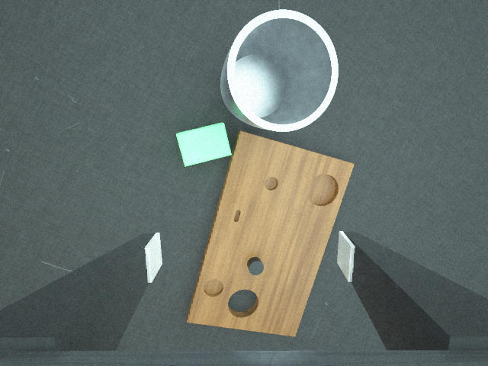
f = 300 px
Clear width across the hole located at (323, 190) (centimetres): 3.0
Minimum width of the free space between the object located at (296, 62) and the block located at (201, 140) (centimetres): 0.9
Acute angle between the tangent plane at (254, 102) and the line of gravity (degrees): 90
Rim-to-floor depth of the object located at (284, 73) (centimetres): 7.6
